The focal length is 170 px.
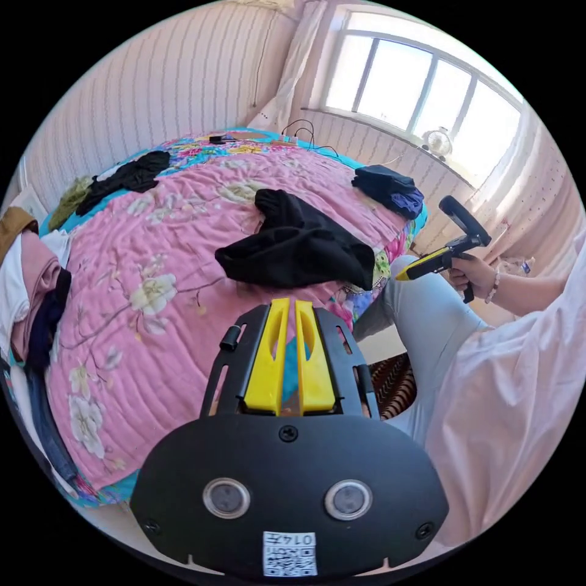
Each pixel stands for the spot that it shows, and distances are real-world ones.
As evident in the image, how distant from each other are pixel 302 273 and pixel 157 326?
0.244m

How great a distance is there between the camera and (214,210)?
1.215ft

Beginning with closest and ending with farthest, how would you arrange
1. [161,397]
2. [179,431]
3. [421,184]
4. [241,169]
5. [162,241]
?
[179,431] < [161,397] < [162,241] < [241,169] < [421,184]

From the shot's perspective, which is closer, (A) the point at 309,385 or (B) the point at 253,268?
(A) the point at 309,385

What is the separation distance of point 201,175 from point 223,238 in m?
0.366

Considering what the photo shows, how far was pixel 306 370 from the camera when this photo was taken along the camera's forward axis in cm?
7.3

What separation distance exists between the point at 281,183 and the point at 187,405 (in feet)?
1.986

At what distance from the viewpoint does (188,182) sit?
1.348 feet

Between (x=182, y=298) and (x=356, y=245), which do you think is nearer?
(x=182, y=298)

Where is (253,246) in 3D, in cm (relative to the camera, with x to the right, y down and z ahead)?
(-6.2, -7.9, 24.6)

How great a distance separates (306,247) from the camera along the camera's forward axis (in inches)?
10.51

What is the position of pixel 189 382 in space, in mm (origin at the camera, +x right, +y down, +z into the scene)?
(-140, 111, 186)

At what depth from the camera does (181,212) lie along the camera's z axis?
1.146ft

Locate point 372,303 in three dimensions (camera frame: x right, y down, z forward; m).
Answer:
(0.235, 0.015, 0.489)

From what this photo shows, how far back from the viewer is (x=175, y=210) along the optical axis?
0.352 m

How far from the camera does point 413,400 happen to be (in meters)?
0.252

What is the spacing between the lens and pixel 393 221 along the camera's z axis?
502 millimetres

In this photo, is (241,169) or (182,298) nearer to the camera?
(182,298)

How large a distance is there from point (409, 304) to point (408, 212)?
38.8cm

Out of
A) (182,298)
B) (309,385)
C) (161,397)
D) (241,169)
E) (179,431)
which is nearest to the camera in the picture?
(179,431)

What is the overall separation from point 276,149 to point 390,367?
1.160 m

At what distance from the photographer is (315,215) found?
368 mm

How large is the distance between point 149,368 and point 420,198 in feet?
3.390
